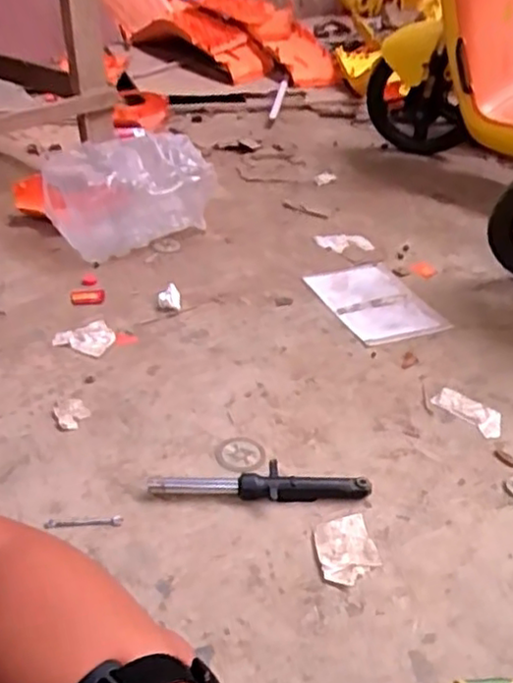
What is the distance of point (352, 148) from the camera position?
2.68 metres

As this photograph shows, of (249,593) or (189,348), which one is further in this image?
(189,348)

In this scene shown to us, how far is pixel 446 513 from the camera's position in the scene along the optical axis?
110.0 cm

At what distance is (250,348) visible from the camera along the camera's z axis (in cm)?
146.9

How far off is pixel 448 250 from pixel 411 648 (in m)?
1.32

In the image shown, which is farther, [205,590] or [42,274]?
[42,274]

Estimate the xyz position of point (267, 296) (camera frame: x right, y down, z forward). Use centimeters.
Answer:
(2.8, -9.7, 168.6)

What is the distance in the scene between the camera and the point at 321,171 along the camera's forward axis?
8.005 ft

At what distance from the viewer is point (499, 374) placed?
1469 millimetres

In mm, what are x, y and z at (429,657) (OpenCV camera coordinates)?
(242, 441, 856)

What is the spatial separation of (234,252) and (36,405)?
31.33 inches

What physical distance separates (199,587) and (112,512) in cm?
20.2

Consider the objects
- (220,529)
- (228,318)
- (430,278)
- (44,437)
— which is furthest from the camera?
(430,278)

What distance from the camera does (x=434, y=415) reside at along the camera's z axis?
1323 millimetres

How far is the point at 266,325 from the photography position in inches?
62.32

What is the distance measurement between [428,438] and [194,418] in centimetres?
45.2

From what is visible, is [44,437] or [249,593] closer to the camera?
[249,593]

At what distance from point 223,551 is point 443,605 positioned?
34.5cm

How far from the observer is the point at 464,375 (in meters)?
1.45

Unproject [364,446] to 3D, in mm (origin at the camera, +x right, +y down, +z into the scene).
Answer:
(201, 202, 1222)

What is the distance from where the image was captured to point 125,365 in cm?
138.5

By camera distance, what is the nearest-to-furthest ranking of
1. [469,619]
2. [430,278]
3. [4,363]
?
[469,619] → [4,363] → [430,278]

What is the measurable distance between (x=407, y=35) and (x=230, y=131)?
2.298ft
